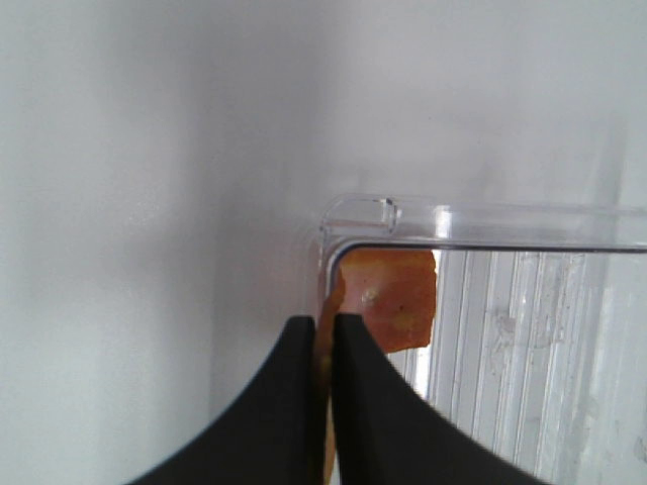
For this image, determine the depth of the bacon strip at [389, 297].
The depth of the bacon strip at [389, 297] is 7 inches.
Give an estimate of the distance between the bacon strip at [389, 297] and point [120, 426].
The real-world distance between the bacon strip at [389, 297] and point [120, 426] is approximately 4 inches.
Report the depth value at point [641, 376].
The z-distance from the camera to point [641, 376] is 9 inches.
How far is point [641, 376] located from point [643, 34]?
Point [643, 34] lies at a distance from point [641, 376] of about 6 inches.
Straight-line distance, point [45, 376] to point [499, 429]?
The 3D distance between point [45, 376] and point [499, 429] comes to 7 inches.
Please compute the straight-line distance between point [35, 44] and point [261, 224].
distance from point [35, 44] to point [261, 224] is roughly 4 inches
Work out which of point [499, 429] and point [45, 376] is closer to the camera.
Of point [45, 376] and point [499, 429], the one nearer the lens is point [45, 376].
From where the camera stands, is point [261, 224] or point [643, 34] closer?
When point [261, 224] and point [643, 34] are compared by distance to the camera, the closer is point [261, 224].
